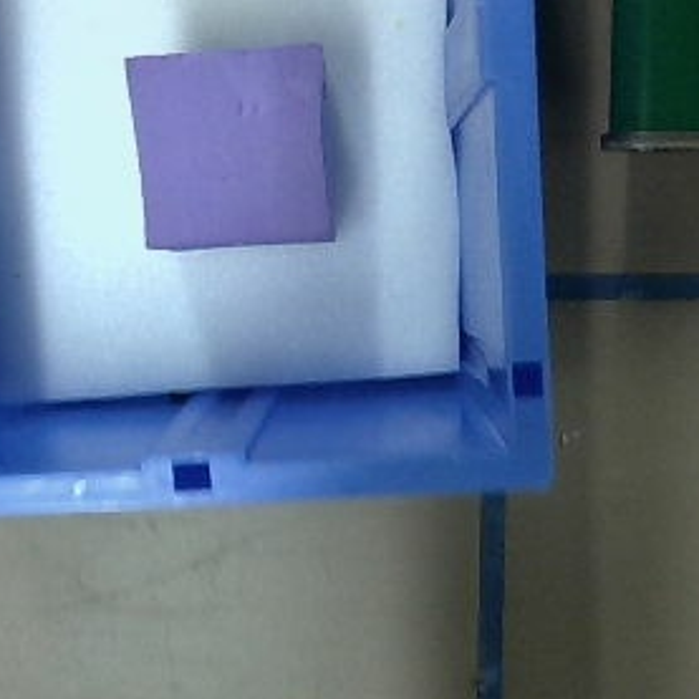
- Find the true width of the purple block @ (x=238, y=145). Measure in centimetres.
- 5.1cm.
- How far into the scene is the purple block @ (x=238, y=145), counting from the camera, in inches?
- 12.6in.
